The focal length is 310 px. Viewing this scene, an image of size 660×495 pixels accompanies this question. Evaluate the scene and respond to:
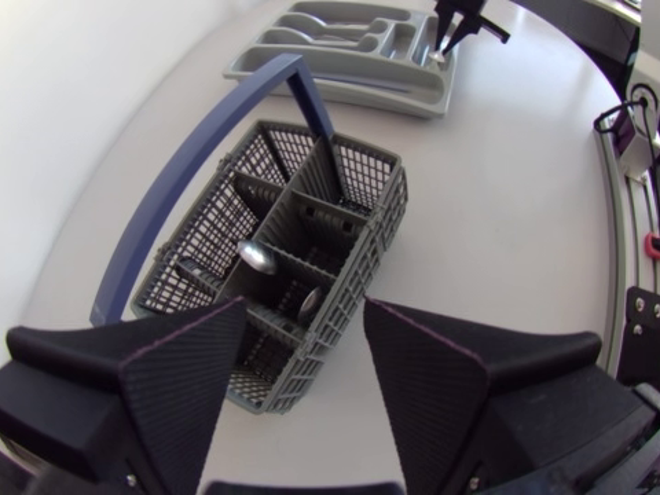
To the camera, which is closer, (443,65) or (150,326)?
(150,326)

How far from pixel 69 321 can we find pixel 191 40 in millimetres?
720

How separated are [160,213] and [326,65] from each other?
0.428m

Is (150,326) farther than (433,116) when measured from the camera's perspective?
No

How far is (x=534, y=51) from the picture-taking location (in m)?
0.425

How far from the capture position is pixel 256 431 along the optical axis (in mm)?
280

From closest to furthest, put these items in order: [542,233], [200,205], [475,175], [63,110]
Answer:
[200,205], [542,233], [475,175], [63,110]

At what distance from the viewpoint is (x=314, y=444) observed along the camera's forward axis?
0.267m

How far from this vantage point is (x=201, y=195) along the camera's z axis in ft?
0.839

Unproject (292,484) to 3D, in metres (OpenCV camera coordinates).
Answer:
(-0.032, 0.245, 0.251)

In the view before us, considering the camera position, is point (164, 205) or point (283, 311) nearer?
point (164, 205)

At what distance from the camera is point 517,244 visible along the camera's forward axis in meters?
0.308

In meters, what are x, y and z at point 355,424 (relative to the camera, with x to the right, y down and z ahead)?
(0.028, 0.173, 0.270)

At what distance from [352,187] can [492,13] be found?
618 mm

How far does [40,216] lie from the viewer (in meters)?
0.411

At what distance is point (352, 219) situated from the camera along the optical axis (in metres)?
0.240

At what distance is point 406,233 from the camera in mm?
338

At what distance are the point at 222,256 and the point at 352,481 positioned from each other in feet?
0.894

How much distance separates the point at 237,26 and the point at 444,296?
0.775 meters

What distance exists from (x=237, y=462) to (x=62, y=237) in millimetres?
528

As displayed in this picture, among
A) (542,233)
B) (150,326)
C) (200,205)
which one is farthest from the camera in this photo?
(542,233)

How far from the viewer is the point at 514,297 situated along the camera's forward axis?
0.288 meters

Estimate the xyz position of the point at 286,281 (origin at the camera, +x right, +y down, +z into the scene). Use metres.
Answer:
(-0.043, 0.034, 0.311)
